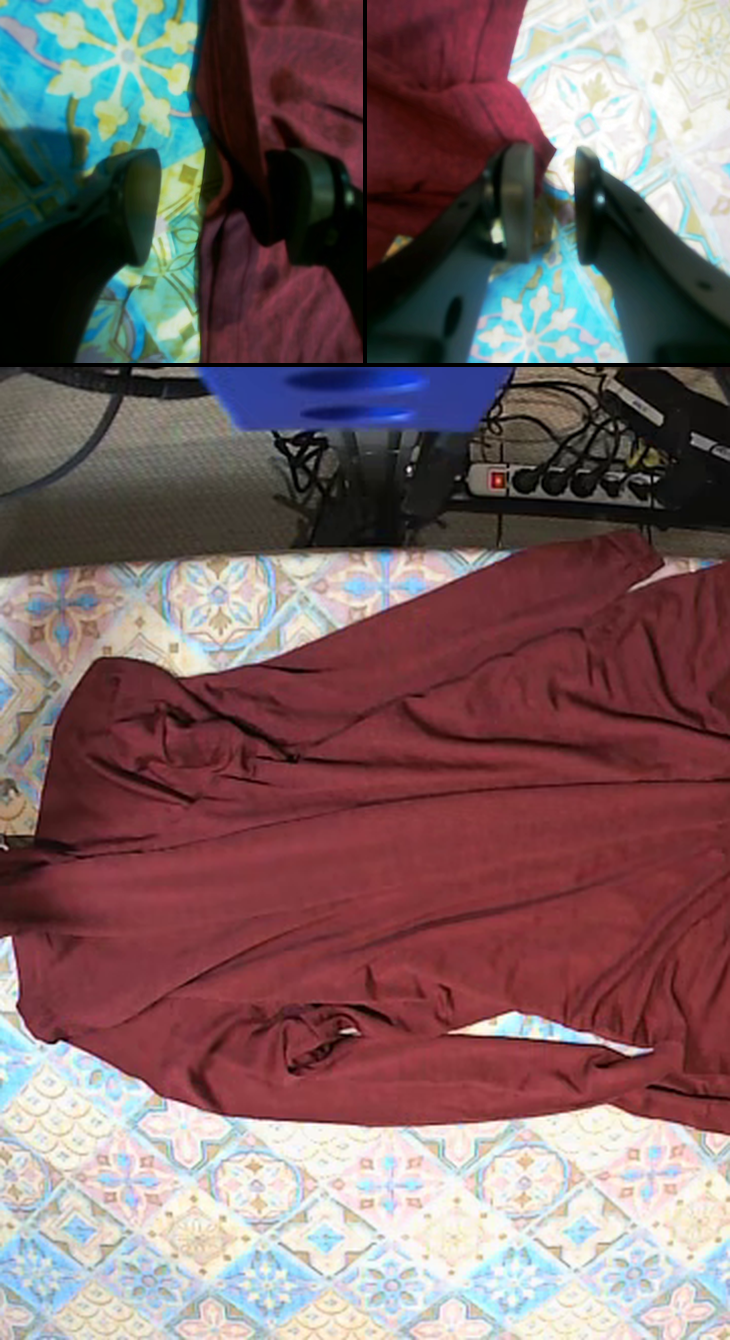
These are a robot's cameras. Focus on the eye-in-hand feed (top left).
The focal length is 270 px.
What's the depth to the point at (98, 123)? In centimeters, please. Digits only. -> 10.6
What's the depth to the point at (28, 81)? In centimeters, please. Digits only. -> 10.1
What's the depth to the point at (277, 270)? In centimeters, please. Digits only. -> 12.2
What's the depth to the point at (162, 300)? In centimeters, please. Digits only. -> 12.2
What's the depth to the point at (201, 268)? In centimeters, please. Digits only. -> 12.3
